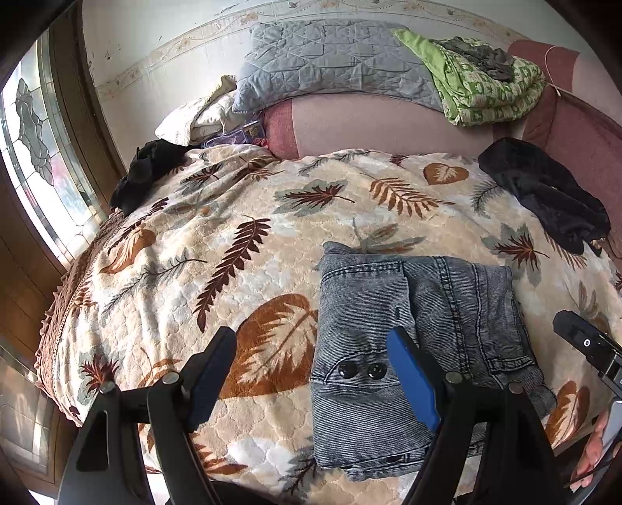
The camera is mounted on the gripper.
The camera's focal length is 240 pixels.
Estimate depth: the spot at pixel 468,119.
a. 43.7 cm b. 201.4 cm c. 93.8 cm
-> a
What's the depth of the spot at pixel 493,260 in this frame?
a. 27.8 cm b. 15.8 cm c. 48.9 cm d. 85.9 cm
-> a
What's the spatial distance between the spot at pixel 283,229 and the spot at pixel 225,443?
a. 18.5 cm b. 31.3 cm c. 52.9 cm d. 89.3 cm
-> b
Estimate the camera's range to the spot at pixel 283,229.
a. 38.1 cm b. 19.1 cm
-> a
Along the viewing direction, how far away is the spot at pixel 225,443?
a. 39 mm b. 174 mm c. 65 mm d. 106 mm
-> b
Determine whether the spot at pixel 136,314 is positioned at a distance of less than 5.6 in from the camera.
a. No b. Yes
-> a
